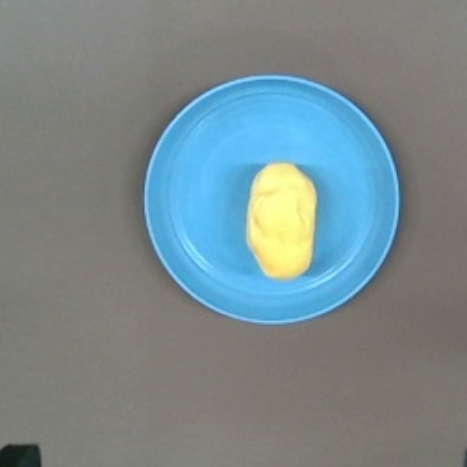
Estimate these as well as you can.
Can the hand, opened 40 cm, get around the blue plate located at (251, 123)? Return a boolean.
True
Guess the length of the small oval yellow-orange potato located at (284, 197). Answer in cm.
8.6
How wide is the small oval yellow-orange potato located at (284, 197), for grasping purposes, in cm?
5.0
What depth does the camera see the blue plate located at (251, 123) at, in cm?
56.4
